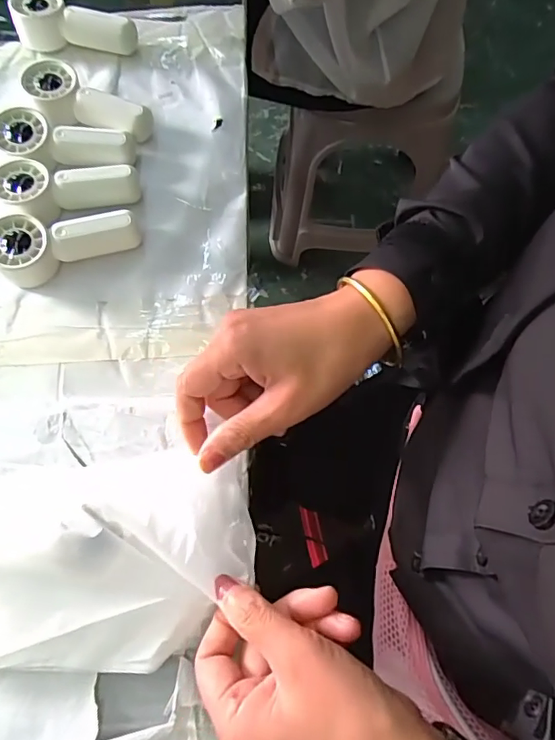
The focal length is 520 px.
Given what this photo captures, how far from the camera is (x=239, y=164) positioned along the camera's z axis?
439 millimetres

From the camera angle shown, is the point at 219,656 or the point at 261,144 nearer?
the point at 219,656

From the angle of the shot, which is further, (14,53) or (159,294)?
(14,53)

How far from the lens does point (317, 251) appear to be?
1188 mm

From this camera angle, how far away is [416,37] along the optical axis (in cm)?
64.8

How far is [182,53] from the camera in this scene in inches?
19.10

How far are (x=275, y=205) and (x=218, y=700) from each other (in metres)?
1.056

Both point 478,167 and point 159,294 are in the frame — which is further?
point 159,294

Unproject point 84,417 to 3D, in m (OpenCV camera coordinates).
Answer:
(-0.137, 0.033, 0.362)

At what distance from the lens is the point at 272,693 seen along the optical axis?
0.259 metres

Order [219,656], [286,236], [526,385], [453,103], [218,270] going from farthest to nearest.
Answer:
[286,236]
[453,103]
[218,270]
[219,656]
[526,385]

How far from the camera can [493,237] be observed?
306 millimetres

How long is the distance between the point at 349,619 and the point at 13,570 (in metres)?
0.193

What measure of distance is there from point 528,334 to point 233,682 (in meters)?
0.226

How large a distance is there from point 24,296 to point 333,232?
0.816m

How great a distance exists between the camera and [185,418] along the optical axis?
12.63 inches

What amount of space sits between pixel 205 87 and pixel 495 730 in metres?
0.536

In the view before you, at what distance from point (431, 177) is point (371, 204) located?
0.325 metres

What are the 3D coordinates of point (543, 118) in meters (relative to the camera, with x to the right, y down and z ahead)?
(0.162, -0.153, 0.313)

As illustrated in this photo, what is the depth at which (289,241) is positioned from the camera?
1174 mm

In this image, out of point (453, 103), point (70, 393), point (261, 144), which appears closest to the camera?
point (70, 393)

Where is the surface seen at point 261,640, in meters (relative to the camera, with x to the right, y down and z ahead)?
(-0.008, 0.137, 0.265)

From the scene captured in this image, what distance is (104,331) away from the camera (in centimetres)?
38.5
